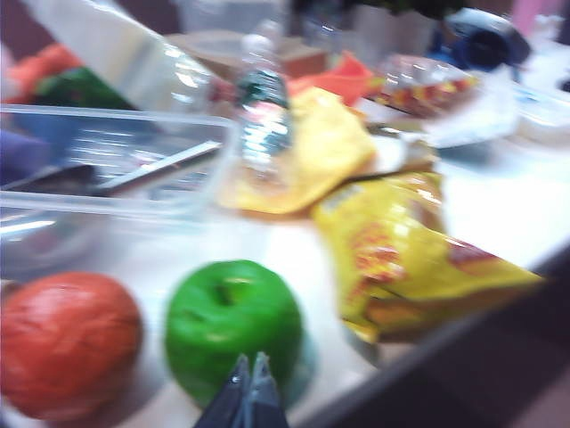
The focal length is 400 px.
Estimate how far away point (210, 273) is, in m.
0.223
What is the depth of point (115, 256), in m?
0.339
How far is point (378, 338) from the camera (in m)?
0.273
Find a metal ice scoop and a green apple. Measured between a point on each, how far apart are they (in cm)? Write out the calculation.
Metal ice scoop: at (134, 174), depth ≈ 31.9 cm
Green apple: at (233, 312), depth ≈ 20.2 cm
Offset in the image plane ≈ 12.4 cm
Depth offset = 31.9 − 20.2 = 11.7 cm
Total distance = √(offset in the image plane² + depth offset²) = √(12.4² + 11.7²) = 17.0 cm
